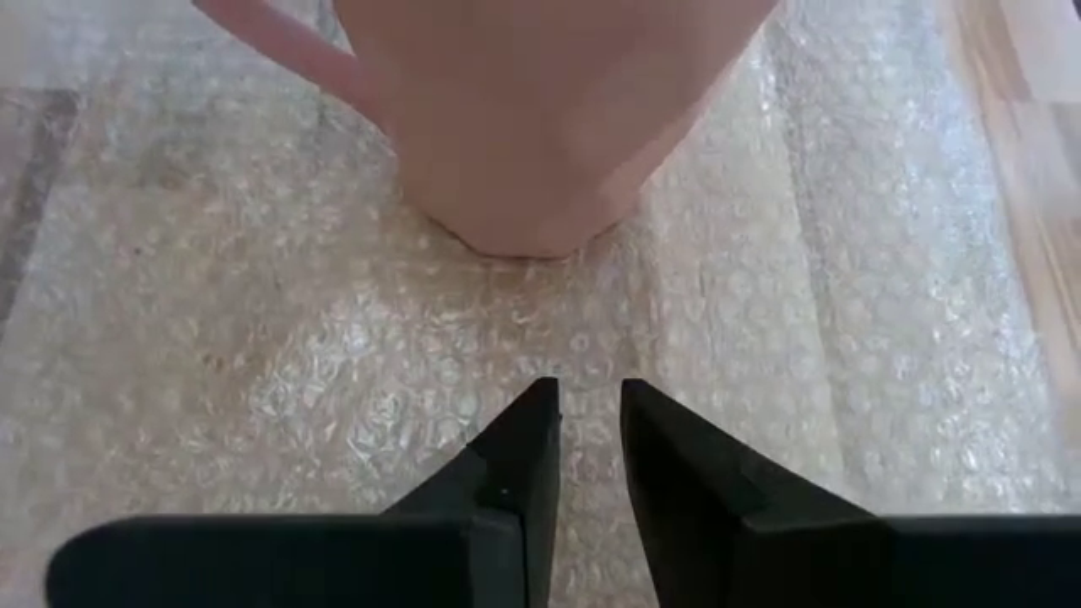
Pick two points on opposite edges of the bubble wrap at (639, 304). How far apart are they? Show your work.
Real size: about 29.2 cm
Edge pixels: (10, 304), (1026, 304)
Size in the image = 1026 - 10 = 1016 px
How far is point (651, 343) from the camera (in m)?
0.154
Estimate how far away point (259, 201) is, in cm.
15.6
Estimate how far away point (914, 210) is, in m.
0.180
